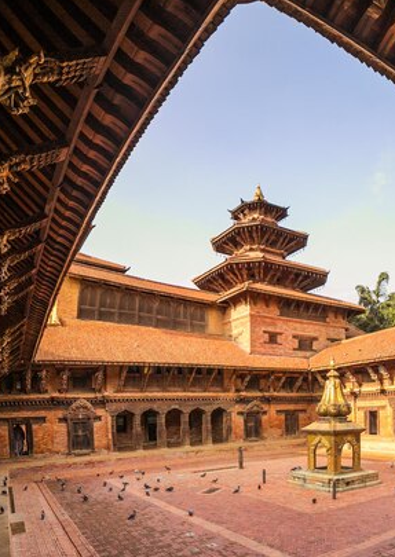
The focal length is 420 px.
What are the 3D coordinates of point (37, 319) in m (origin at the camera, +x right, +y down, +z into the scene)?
(-4.51, 1.23, 12.17)

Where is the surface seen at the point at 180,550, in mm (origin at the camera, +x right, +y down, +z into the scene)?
(-358, 5978, 8796)

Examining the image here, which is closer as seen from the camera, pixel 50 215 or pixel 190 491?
pixel 50 215

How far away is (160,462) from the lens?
2135 cm

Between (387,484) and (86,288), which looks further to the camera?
(86,288)

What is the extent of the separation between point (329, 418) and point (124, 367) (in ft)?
38.1

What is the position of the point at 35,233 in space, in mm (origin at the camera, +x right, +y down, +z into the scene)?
(-2412, -649, 6495)

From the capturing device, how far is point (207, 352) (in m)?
26.6

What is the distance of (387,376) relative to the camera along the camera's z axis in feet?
77.7

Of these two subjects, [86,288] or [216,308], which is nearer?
[86,288]

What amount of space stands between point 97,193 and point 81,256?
87.7ft

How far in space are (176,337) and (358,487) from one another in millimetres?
15936

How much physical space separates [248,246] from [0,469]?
24.9m

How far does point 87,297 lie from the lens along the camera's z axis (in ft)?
87.5

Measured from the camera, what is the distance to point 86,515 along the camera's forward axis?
471 inches

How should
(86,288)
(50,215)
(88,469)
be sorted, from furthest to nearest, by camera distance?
(86,288) > (88,469) > (50,215)

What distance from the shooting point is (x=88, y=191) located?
519 cm

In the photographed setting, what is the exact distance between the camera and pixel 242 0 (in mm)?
3257

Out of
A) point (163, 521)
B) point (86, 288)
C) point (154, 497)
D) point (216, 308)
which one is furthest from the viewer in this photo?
point (216, 308)

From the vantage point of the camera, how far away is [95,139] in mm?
4197

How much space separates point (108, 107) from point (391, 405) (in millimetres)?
24646

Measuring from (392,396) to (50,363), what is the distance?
18871 millimetres

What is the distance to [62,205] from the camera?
18.2ft
